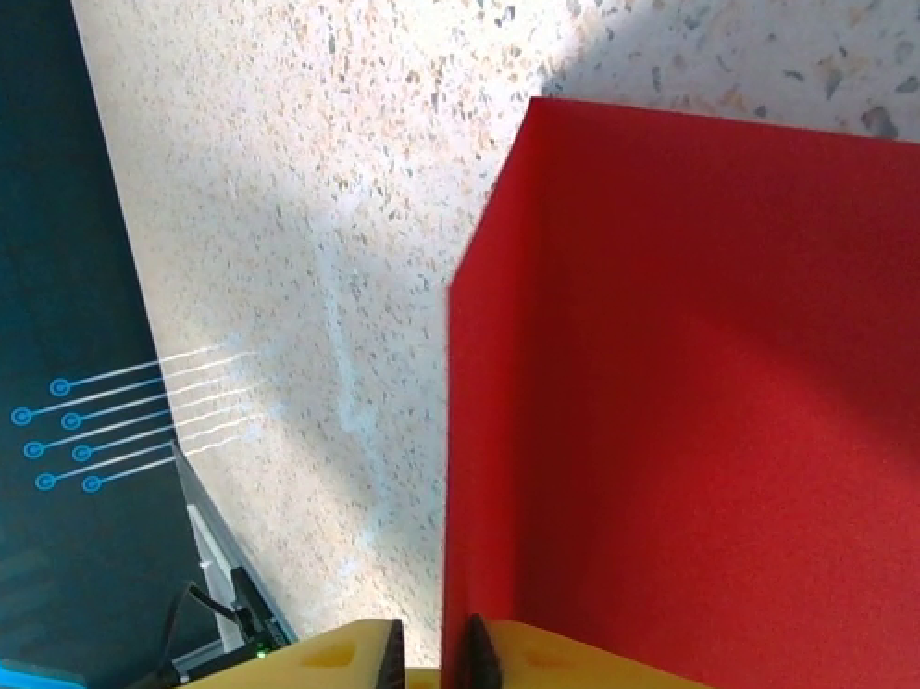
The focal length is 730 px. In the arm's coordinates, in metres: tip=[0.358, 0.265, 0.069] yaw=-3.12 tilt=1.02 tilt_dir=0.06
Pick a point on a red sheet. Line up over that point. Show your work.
Red sheet: pixel (733, 339)
Spot straight below the gripper: (727, 505)
Offset right in the image: about -0.005 m
Offset up in the image: about 0.028 m
Image right, in the arm's axes = (cos(yaw), sin(yaw)) = (cos(-3.12), sin(-3.12)) = (-1.000, -0.022)
Image up, in the arm's axes = (-sin(yaw), cos(yaw)) = (0.022, -1.000)
Move = offset right * image right + offset up * image up = -0.005 * (-1.000, -0.022) + 0.028 * (0.022, -1.000) = (0.006, -0.028) m
New position = tip + move = (0.358, 0.265) + (0.006, -0.028) = (0.364, 0.237) m
Distance to move = sqrt(0.006^2 + (-0.028)^2) = 0.029 m
Lined up already (within 0.02 m)? 0.029 >= 0.02, so no
